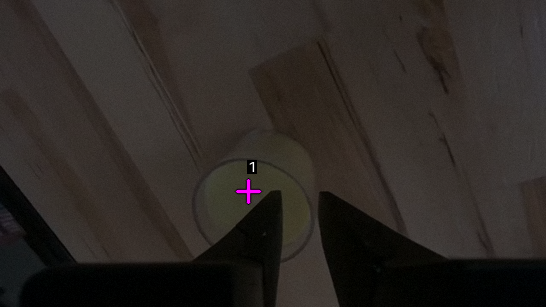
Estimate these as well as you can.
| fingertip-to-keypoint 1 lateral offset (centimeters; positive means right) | -2.4 |
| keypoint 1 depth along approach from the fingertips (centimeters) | 1.1 |
